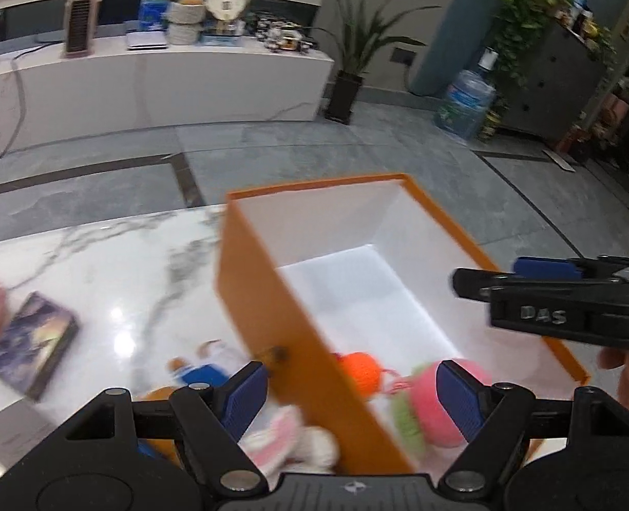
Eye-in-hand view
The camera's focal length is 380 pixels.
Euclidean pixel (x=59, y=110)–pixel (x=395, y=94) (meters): 1.77
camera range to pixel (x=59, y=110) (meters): 1.04
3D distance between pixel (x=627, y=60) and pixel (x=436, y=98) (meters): 3.12
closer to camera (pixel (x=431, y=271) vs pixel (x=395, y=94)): pixel (x=431, y=271)
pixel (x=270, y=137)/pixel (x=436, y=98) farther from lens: pixel (x=436, y=98)
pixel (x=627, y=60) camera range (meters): 2.87
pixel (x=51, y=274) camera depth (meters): 0.33
